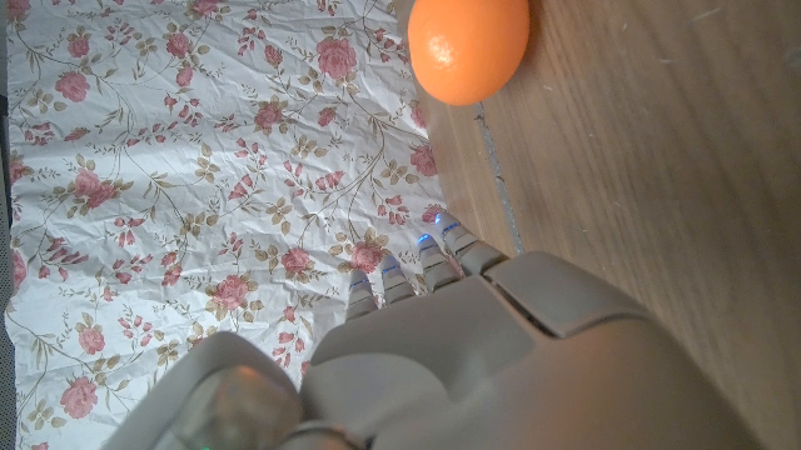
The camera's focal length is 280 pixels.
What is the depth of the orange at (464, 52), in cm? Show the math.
True span ≈ 6.6 cm
Edges: (411, 52), (523, 52)
Apparent span = 523 - 411 = 112 px
Depth = focal length * true span / apparent span = 280 * 6.6 / 112 = 16.5 cm
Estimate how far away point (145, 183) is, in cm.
55.3
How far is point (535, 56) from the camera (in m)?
0.175
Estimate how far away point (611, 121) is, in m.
0.132
